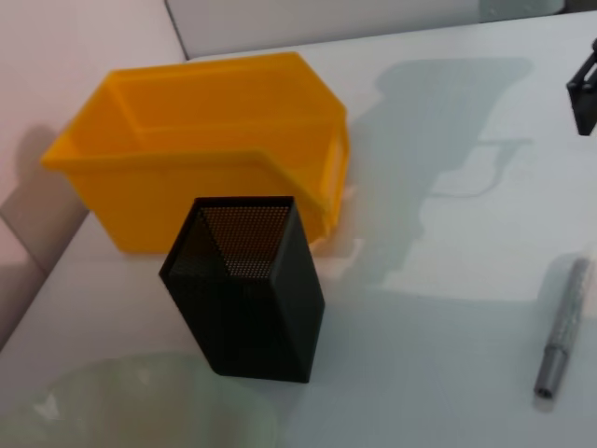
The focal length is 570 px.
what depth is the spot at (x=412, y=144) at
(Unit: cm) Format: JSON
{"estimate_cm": 56.1}
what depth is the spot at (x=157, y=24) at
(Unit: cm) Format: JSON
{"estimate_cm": 74.9}
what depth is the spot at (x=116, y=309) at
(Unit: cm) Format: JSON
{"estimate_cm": 48.0}
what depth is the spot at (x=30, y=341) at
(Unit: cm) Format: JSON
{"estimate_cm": 47.4}
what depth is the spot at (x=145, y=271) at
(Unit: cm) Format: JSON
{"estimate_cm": 50.8}
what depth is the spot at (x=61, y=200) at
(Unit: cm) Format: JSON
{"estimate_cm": 57.6}
